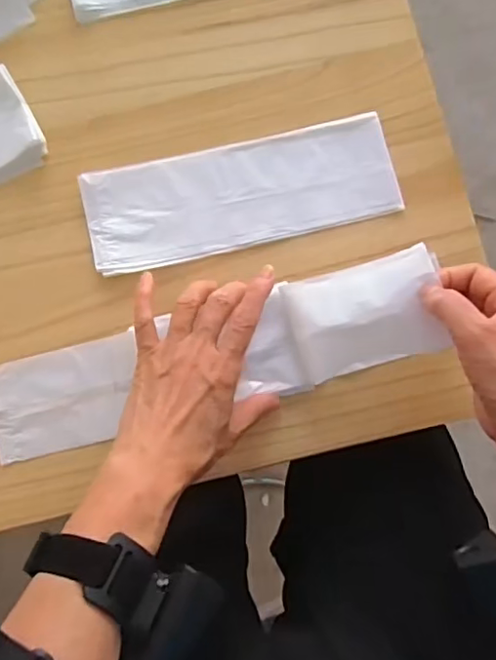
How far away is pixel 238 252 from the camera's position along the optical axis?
1.469ft

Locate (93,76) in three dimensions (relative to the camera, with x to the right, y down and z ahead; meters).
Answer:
(-0.128, -0.210, 0.440)

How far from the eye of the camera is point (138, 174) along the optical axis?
1.438ft

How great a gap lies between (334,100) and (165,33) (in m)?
0.152

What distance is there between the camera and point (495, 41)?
3.114ft

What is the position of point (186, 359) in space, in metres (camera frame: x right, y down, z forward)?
(-0.041, 0.018, 0.379)

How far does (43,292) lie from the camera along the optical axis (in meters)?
0.446

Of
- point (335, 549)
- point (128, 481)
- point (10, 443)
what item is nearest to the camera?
point (128, 481)

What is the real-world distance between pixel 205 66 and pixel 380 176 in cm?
17.2

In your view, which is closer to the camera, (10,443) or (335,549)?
(10,443)

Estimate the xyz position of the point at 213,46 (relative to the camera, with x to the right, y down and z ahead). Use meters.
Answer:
(-0.029, -0.240, 0.454)

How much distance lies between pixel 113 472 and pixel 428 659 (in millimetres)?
278

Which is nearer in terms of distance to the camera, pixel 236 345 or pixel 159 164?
pixel 236 345

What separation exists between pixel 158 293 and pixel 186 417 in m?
0.110

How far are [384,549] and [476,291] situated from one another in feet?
0.756

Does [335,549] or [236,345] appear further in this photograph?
[335,549]

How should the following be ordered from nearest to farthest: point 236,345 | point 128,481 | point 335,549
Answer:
point 128,481 → point 236,345 → point 335,549

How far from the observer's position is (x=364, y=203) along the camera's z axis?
454mm

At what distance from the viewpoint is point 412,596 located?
1.561ft

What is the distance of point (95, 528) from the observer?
320 mm

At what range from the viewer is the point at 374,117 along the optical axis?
45.7 centimetres

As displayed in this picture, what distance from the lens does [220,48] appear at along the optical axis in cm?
45.5

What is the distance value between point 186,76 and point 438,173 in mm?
223
